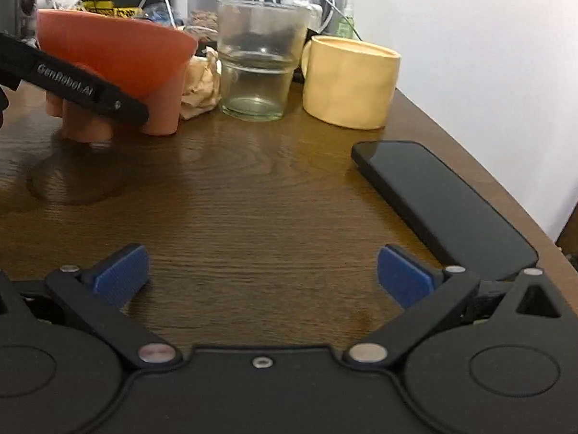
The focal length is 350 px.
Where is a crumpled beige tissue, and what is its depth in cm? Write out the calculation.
Pixel: (202, 84)
Endpoints: (199, 116), (203, 56)
Span in the image = sqrt((203 - 199)^2 + (116 - 56)^2) = 60 px
Physical span: about 5.8 cm
Distance from the camera = focal length * physical span / span in the image = 350 * 5.8 / 60 = 33.8 cm
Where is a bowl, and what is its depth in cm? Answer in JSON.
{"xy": [113, 48], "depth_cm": 20.0}
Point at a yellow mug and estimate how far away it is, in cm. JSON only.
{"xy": [350, 81], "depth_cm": 32.7}
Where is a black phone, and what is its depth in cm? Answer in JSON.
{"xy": [444, 197], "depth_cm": 23.2}
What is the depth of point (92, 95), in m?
0.186
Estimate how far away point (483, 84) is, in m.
0.821
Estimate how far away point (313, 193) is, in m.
0.238
